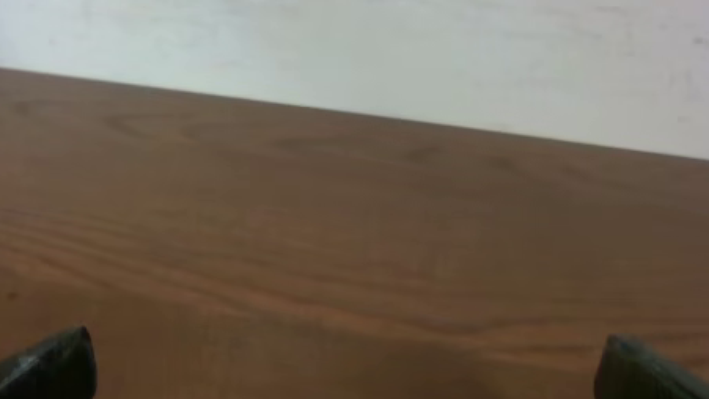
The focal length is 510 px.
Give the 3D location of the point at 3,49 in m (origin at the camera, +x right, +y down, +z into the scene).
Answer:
(-0.454, -0.194, 0.642)

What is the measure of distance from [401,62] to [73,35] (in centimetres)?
40.8

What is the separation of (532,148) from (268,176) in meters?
0.30

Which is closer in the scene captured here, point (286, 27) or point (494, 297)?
point (494, 297)

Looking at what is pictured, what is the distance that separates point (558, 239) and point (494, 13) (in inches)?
10.05

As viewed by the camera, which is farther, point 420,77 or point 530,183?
point 420,77

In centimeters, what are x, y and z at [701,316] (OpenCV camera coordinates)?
(24.5, 8.3, 36.3)

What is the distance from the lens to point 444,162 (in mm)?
532

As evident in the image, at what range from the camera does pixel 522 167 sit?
53.5 cm

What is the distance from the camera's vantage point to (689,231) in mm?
454

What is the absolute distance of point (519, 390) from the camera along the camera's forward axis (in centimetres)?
29.9

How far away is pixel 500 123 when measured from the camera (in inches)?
23.67

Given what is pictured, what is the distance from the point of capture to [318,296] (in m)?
0.35

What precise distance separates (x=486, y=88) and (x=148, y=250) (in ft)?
1.32

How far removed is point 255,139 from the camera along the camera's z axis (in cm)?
54.2

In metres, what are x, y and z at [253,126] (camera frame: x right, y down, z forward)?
(-0.113, -0.082, 0.568)

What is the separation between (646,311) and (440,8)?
354 millimetres

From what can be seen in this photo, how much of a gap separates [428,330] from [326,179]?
198mm

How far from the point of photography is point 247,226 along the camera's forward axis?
41.1 centimetres

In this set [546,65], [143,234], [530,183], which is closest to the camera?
[143,234]

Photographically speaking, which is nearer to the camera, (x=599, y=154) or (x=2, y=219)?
(x=2, y=219)

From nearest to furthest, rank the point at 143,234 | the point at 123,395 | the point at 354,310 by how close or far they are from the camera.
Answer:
1. the point at 123,395
2. the point at 354,310
3. the point at 143,234

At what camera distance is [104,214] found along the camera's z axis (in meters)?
0.41
